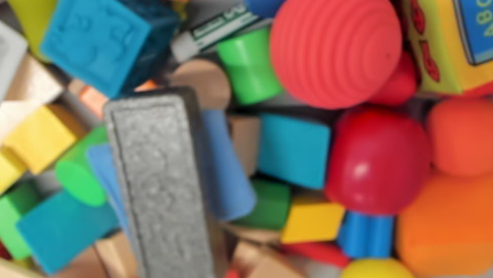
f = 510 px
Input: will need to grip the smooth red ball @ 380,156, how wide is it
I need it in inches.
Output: 2.8 inches.
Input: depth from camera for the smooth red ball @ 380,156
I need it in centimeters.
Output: 34.2 centimeters.
